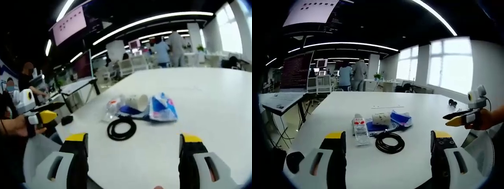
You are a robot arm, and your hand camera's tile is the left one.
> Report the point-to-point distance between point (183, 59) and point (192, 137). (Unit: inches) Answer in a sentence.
A string stretched from point (183, 59) to point (192, 137) would measure 115.3 inches.
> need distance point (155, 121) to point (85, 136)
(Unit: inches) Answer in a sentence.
In the real scene, point (155, 121) and point (85, 136) are separated by 10.7 inches, point to point.
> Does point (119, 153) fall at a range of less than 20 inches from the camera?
yes
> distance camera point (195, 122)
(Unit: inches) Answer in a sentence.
Point (195, 122) has a depth from the camera of 9.3 inches.
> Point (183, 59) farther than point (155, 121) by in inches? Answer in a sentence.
The camera's distance to point (183, 59) is greater than its distance to point (155, 121) by 74.9 inches.
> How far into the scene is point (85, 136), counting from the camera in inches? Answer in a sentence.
Measured from the camera, point (85, 136) is 3.7 inches away.
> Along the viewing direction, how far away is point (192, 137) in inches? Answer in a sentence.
The estimated depth of point (192, 137) from the camera is 2.9 inches.
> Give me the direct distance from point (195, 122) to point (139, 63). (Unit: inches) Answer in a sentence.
Measured in 3D, the distance from point (195, 122) to point (139, 63) is 102.2 inches.
